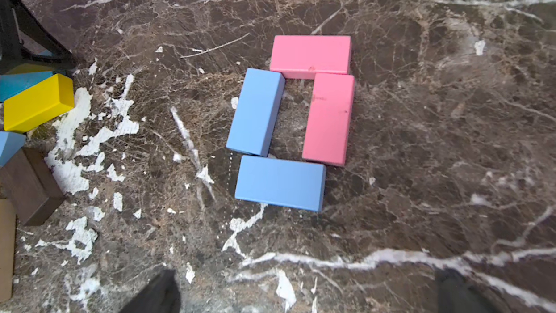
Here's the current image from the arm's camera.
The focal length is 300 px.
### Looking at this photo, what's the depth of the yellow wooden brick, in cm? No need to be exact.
27 centimeters

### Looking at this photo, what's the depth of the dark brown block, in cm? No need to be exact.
25 centimeters

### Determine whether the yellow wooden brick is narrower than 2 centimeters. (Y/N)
N

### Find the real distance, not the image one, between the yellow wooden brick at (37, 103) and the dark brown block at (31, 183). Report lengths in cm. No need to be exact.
7 centimeters

